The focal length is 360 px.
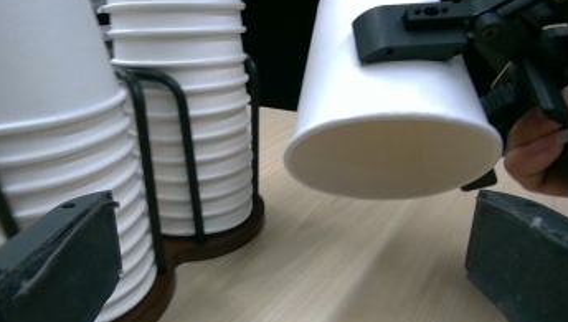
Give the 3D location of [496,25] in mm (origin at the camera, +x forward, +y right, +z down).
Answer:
(135, 77, -49)

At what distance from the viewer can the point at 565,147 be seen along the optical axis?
0.546 feet

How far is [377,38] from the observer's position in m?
0.14

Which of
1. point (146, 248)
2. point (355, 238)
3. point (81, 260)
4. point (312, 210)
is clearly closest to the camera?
point (81, 260)

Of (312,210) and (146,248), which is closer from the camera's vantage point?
(146,248)

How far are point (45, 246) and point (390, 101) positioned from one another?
0.367 ft

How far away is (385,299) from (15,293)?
197 mm

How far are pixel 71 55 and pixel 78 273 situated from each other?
0.354 ft

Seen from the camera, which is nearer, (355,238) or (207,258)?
(207,258)

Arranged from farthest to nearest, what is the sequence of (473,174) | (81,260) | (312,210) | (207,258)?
(312,210) > (207,258) > (473,174) > (81,260)

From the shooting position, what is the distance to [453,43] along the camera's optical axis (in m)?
0.14

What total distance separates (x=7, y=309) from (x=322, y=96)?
121 millimetres

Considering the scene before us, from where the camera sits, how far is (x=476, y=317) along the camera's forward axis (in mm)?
198

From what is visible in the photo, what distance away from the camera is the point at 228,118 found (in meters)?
0.23

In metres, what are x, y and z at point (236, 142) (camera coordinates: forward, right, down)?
(0.242, -0.032, -0.012)

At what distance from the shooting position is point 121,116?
171 mm

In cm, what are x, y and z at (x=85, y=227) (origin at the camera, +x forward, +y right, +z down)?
(7.3, -4.2, 1.4)

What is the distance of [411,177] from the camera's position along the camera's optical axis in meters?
0.17

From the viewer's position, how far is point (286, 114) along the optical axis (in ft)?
1.84

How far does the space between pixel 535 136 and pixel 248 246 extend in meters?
0.18

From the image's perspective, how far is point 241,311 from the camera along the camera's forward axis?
0.20m

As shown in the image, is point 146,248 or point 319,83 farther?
point 146,248

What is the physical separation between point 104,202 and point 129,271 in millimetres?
117
